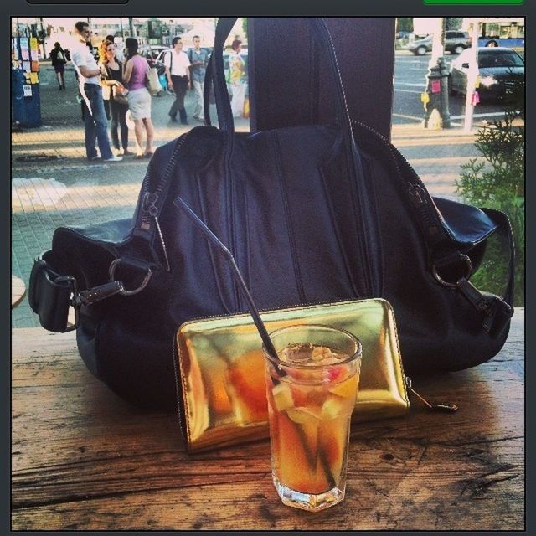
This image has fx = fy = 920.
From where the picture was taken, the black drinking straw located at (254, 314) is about 0.686 m away.
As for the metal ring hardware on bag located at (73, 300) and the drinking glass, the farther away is the metal ring hardware on bag.
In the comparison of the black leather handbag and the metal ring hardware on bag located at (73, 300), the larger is the black leather handbag.
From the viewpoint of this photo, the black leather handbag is 0.808 m away.
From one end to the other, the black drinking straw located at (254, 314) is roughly 0.248 m.
